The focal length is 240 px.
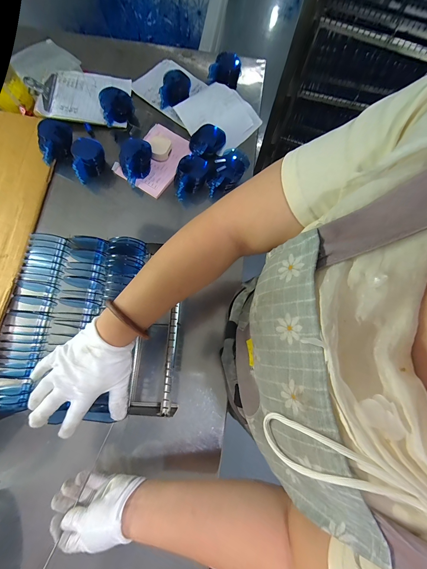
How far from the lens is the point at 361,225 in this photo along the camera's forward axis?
18.8 cm

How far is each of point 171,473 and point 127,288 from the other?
402 millimetres

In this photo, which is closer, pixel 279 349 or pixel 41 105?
pixel 279 349

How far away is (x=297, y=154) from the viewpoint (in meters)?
0.24

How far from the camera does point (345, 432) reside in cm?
16.9

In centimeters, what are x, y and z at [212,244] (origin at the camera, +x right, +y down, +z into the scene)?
(-0.2, -4.7, 28.9)

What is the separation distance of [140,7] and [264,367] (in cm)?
159.8

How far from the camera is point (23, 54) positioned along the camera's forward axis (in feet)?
2.20

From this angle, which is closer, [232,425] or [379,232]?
[379,232]

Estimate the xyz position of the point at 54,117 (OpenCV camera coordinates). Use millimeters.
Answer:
(-396, -417, 610)

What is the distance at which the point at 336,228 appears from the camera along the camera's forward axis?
19.9 centimetres

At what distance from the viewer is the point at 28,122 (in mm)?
606

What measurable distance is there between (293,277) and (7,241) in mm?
606

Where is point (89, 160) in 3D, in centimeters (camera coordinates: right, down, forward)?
(-28.7, -28.6, 56.4)

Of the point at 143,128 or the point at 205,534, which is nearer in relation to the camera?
the point at 205,534

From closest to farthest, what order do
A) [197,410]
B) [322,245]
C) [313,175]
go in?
[322,245], [313,175], [197,410]

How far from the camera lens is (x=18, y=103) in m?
0.60

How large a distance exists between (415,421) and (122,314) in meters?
0.29

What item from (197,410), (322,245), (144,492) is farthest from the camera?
(197,410)

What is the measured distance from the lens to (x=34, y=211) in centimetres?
55.5

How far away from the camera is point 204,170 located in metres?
0.57

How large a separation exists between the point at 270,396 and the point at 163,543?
24.8 centimetres
